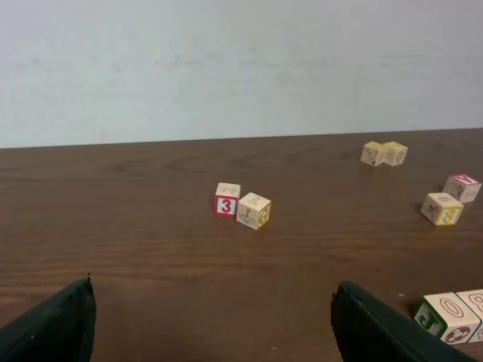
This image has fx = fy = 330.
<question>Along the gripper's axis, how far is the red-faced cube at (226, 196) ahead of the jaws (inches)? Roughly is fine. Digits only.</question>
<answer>11</answer>
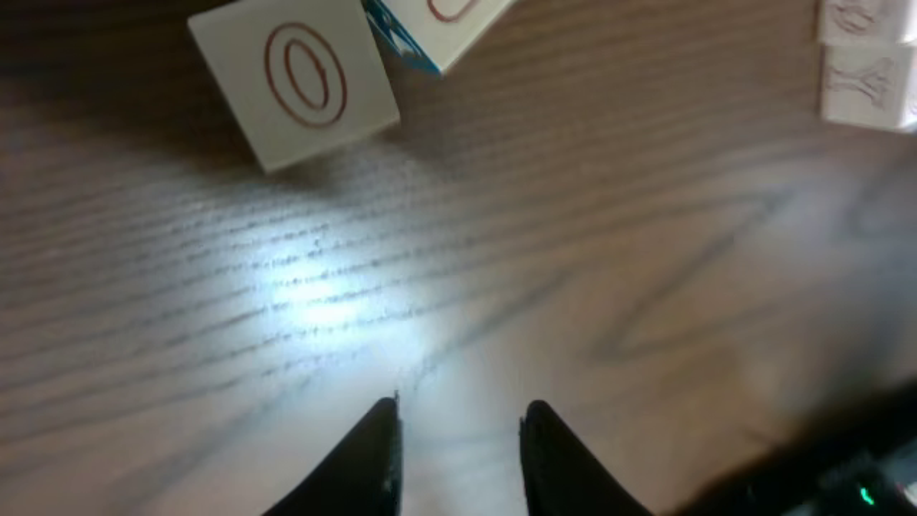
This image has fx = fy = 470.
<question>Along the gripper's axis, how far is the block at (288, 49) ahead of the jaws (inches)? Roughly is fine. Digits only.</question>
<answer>1</answer>
